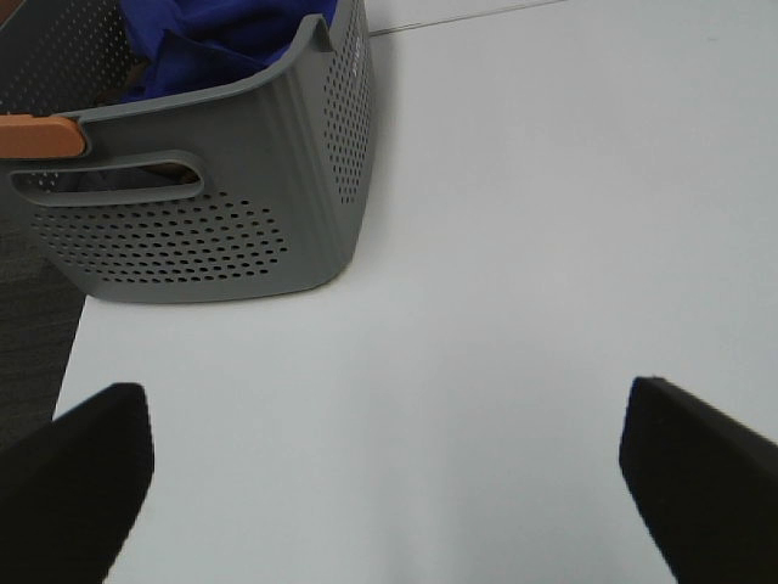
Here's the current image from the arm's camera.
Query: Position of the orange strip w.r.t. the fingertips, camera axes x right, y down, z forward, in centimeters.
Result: (-18.3, -10.0, 20.1)
